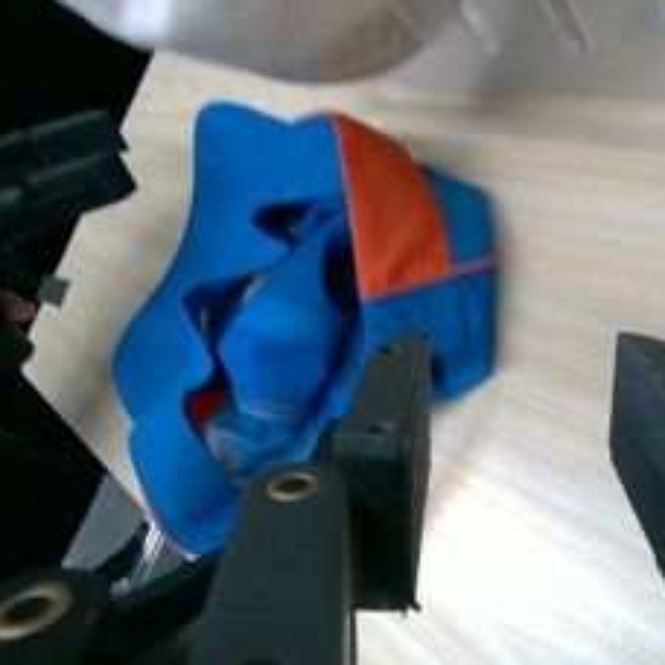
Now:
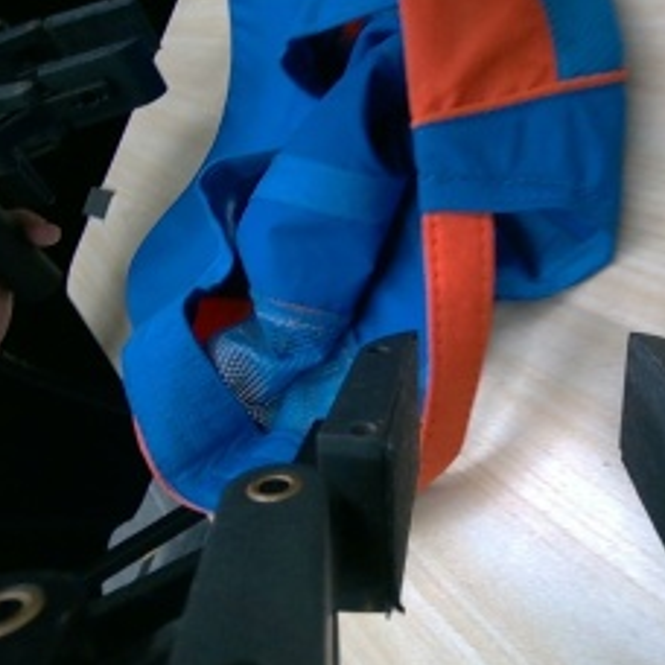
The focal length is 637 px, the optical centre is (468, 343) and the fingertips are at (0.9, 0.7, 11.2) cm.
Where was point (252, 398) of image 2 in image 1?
[234, 470]
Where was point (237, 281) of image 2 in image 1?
[219, 380]
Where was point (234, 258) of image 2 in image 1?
[215, 361]
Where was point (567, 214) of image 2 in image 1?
[459, 350]
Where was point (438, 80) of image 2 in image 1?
[376, 267]
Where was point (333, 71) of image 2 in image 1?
[291, 224]
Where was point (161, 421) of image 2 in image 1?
[166, 492]
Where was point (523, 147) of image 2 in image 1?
[431, 310]
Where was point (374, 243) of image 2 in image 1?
[327, 357]
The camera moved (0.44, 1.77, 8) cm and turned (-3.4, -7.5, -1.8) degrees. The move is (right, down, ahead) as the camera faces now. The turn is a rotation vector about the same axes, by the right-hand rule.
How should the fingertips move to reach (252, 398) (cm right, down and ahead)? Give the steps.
In image 1: (234, 470)
Lens distortion: small
Corrected for the turn = (234, 470) rotated by (3.4, 7.5, 1.8) degrees = (323, 421)
Parallax in x = 323 - 252 = 71 px
Pixels from centre = 323 - 468 = -145 px
Depth = (focal length * move right - pixels from centre * move ahead) / parallax = (637 * 0.44 - (-145) * 8) / 71 = (280.28 - (-1160)) / 71 = 1440.28 / 71 = 20.3 cm
Right of the camera = (x - centre x) * depth / focal length = (252 - 468) * 20.3 / 637 = -6.9 cm
Down from the camera = (y - centre y) * depth / focal length = (398 - 343) * 20.3 / 637 = 1.8 cm
Offset = (right, down, depth) - fingertips = (-6.9, 1.8, 20.3) - (0.9, 0.7, 11.2) = (-7.8, 1.1, 9.1) cm
Between the fingers? no
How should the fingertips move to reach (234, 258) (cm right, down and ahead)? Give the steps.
In image 1: (215, 361)
Lens distortion: small
Corrected for the turn = (215, 361) rotated by (3.4, 7.5, 1.8) degrees = (307, 317)
Parallax in x = 307 - 234 = 73 px
Pixels from centre = 307 - 468 = -161 px
Depth = (focal length * move right - pixels from centre * move ahead) / parallax = (637 * 0.44 - (-161) * 8) / 73 = (280.28 - (-1288)) / 73 = 1568.28 / 73 = 21.5 cm
Right of the camera = (x - centre x) * depth / focal length = (234 - 468) * 21.5 / 637 = -7.9 cm
Down from the camera = (y - centre y) * depth / focal length = (258 - 343) * 21.5 / 637 = -2.9 cm
Offset = (right, down, depth) - fingertips = (-7.9, -2.9, 21.5) - (0.9, 0.7, 11.2) = (-8.8, -3.6, 10.3) cm
Between the fingers? no
